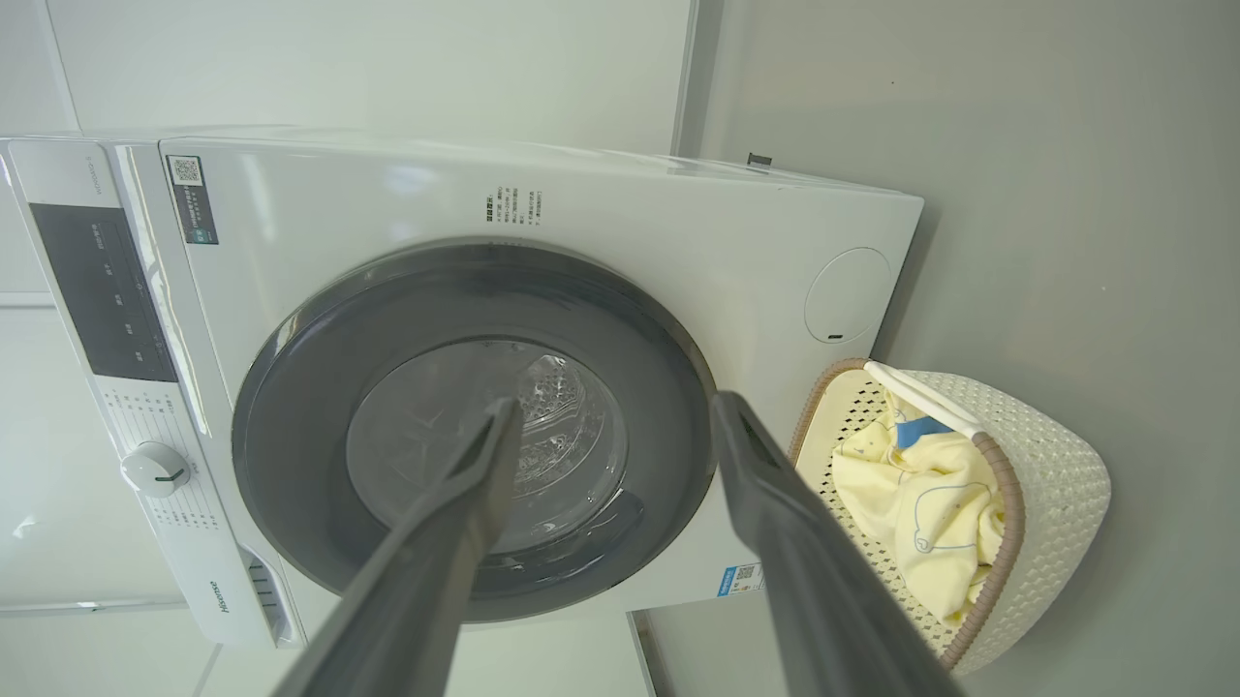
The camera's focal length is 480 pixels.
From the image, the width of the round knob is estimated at 2.1 inches.
